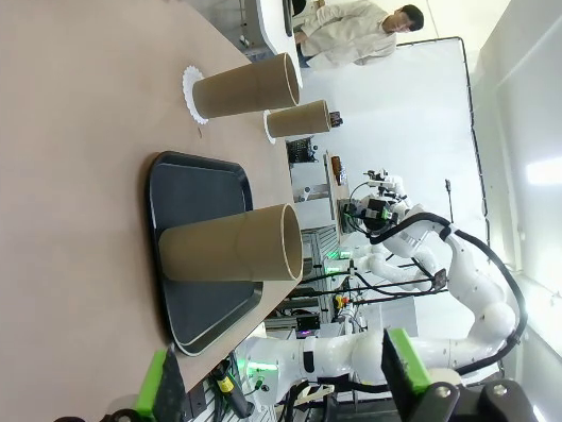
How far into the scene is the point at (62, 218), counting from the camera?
29.7 cm
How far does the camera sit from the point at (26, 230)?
25.4 cm
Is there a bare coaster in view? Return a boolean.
false
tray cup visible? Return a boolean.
true
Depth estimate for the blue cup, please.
There isn't a blue cup in this view.
